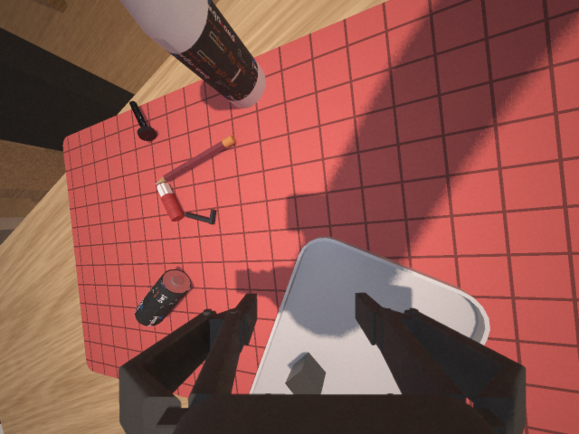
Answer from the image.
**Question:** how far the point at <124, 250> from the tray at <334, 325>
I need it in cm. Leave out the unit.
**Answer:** 28.9

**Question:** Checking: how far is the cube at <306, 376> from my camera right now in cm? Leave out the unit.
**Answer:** 16.6

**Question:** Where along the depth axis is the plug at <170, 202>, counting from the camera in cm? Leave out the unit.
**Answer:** 22.8

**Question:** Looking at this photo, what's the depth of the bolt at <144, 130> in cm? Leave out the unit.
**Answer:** 23.1

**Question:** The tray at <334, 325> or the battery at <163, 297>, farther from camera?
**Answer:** battery

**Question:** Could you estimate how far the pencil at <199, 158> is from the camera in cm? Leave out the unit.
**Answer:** 21.6

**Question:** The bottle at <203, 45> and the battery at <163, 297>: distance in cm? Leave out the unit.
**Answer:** 22.5

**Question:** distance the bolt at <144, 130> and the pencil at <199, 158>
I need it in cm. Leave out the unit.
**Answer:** 8.0

